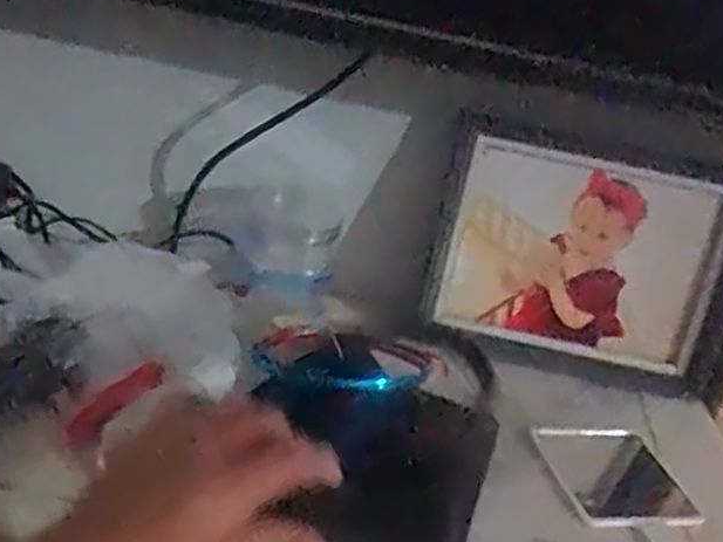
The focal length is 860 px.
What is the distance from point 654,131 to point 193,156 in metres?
0.350

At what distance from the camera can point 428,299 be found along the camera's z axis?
67.4cm

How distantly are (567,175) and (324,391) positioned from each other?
271 millimetres

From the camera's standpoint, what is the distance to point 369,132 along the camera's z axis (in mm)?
648

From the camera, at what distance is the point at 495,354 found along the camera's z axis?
0.680 meters

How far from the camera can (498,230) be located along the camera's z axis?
0.666 meters

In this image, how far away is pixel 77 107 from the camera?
0.830 m

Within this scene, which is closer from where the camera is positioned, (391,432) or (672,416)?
(391,432)

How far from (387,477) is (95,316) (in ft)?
0.706

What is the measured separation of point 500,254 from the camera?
670 millimetres

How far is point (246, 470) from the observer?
0.352 metres

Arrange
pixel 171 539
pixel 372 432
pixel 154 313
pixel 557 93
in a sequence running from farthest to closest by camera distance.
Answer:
pixel 557 93, pixel 154 313, pixel 372 432, pixel 171 539

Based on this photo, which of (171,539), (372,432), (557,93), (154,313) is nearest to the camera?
(171,539)

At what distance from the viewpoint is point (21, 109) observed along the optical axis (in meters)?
0.812

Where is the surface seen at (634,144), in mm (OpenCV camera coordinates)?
(201, -93, 649)

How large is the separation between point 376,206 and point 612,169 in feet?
0.587

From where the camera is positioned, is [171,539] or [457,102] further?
[457,102]

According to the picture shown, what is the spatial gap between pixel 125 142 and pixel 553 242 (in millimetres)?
472

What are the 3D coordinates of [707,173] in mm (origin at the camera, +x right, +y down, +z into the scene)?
(252, -71, 645)

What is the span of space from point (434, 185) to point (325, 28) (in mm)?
155

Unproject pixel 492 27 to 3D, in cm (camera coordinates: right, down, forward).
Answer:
(9.1, -16.9, 60.3)

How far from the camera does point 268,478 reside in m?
0.355

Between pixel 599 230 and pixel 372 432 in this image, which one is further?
pixel 599 230
